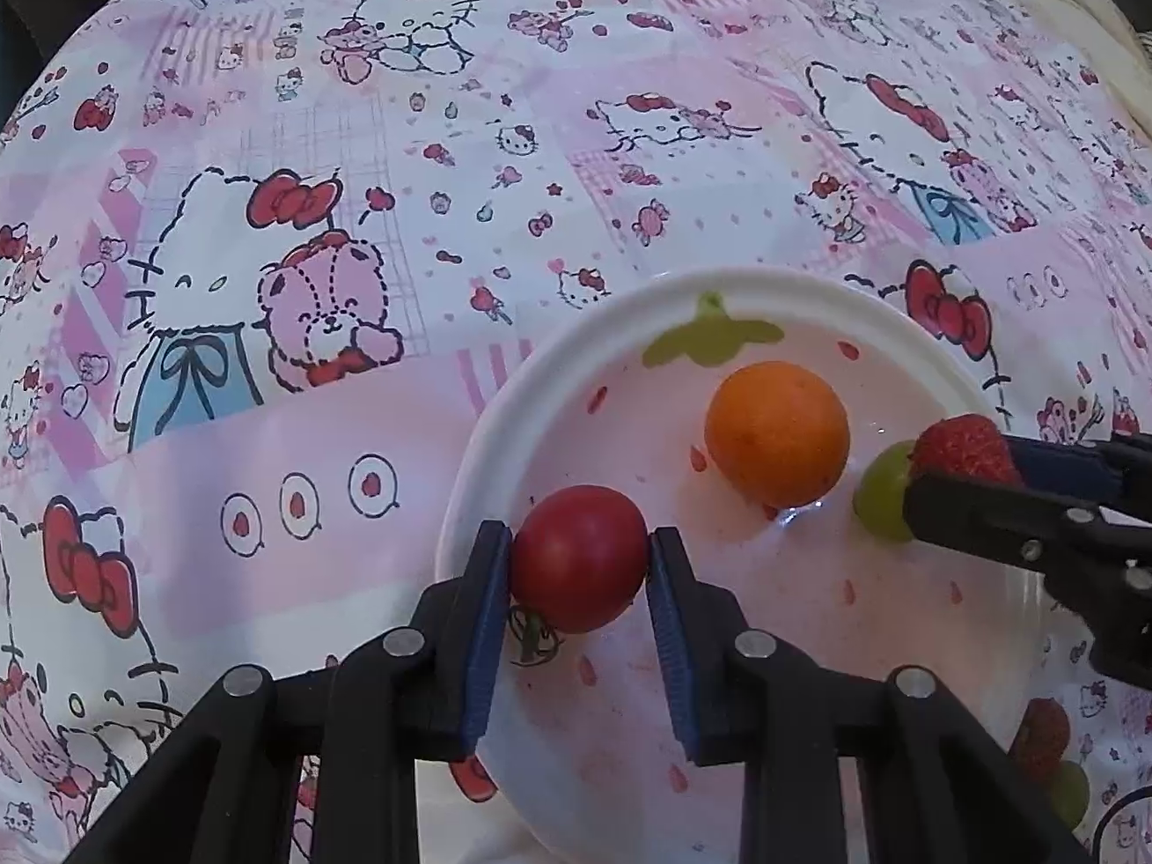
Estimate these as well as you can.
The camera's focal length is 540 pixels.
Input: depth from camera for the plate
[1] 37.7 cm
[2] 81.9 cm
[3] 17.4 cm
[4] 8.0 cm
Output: 3
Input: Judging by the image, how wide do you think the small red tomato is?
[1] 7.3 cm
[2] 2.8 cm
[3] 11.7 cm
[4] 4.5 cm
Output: 2
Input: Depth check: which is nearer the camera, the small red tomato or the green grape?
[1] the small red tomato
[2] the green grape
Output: 1
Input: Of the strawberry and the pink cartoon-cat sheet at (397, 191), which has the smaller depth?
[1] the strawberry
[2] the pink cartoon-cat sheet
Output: 1
